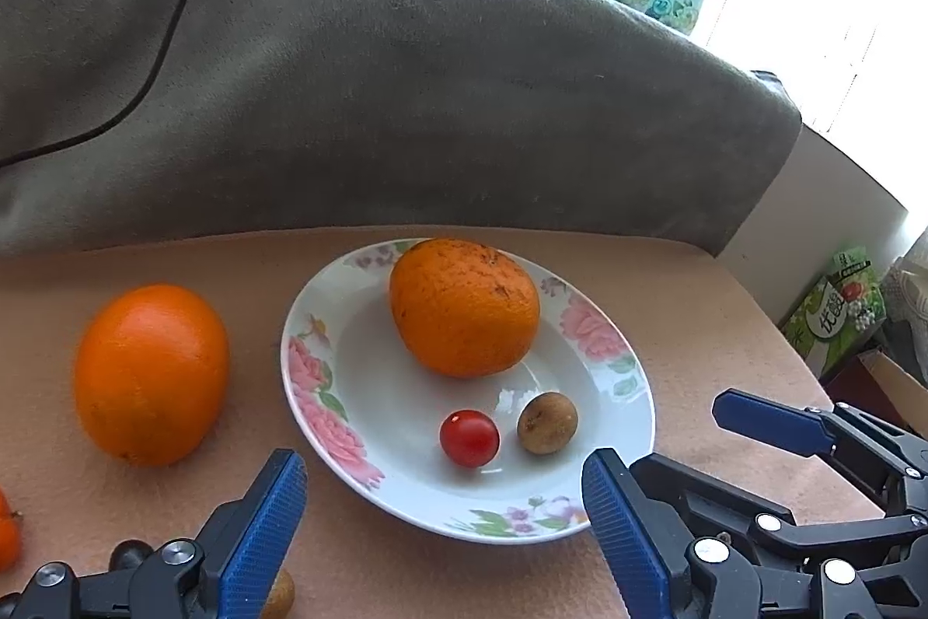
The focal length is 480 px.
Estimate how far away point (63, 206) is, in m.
0.185
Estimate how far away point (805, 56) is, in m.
1.110
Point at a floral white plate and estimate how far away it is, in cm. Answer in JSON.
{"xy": [369, 408], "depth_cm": 20.6}
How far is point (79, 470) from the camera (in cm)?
15.2
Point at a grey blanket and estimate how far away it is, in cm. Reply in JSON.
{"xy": [347, 71], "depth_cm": 20.1}
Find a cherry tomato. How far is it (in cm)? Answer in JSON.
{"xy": [469, 432], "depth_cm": 19.2}
